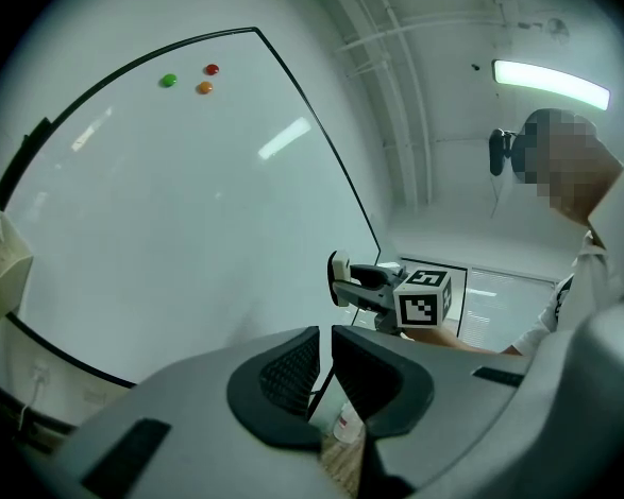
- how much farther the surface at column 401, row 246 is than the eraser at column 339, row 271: 1934 mm
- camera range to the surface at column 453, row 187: 1815 mm
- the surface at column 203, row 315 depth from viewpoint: 297 mm
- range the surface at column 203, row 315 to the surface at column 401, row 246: 2502 mm
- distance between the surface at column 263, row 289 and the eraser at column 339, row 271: 221 mm
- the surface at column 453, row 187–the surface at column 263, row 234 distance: 2802 mm
